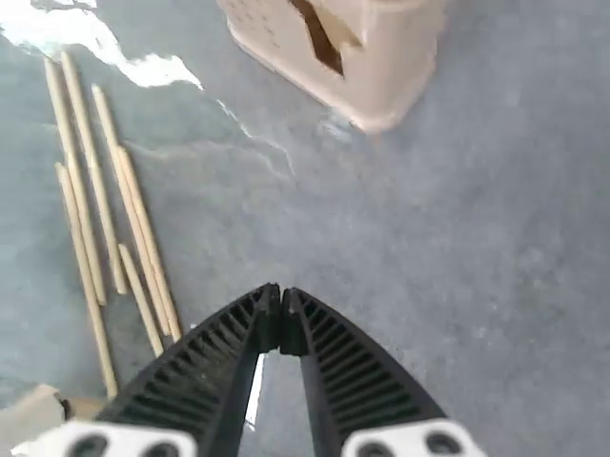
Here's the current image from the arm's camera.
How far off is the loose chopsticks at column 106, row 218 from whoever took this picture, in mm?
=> The camera is 326 millimetres from the loose chopsticks at column 106, row 218.
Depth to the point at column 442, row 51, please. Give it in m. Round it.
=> Its depth is about 0.31 metres.
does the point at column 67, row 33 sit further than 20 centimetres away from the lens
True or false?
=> true
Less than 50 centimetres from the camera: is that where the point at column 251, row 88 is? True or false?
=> true
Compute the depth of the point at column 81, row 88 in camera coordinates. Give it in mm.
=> Close to 342 millimetres.
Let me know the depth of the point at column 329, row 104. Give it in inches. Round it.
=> Estimated at 12 inches.
